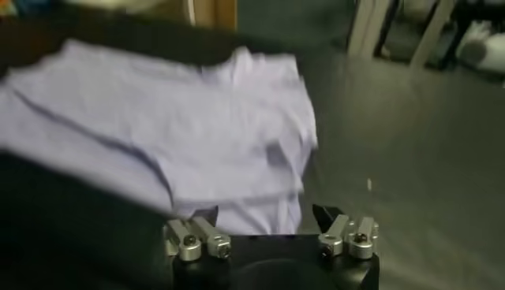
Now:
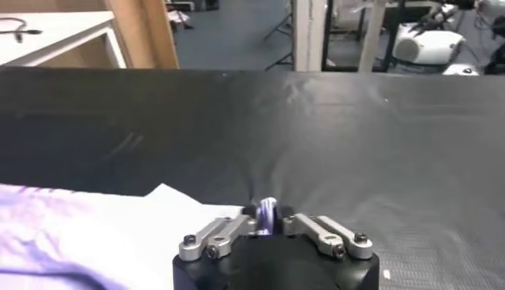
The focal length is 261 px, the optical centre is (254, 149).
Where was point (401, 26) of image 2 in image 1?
[474, 22]
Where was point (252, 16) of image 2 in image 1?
out of view
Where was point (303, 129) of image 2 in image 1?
[341, 83]
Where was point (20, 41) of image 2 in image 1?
out of view
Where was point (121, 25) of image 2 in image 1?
out of view
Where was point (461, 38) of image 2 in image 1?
out of view
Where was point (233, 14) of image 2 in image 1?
out of view
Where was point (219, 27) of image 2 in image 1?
out of view
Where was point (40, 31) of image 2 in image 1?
out of view
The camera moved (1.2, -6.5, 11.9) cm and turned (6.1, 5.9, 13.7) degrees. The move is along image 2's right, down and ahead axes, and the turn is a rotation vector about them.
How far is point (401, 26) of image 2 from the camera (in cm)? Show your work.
In image 1: (474, 22)
Lens distortion: small
With the camera's turn undone = (474, 22) rotated by (-6.1, -5.9, -13.7) degrees = (394, 23)
Disparity in x = 394 - 401 = -7 px, too small to triangulate
Depth ~ 224.3 cm
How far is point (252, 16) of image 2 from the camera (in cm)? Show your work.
In image 1: out of view, so can't triangulate
Depth ~ 414.1 cm
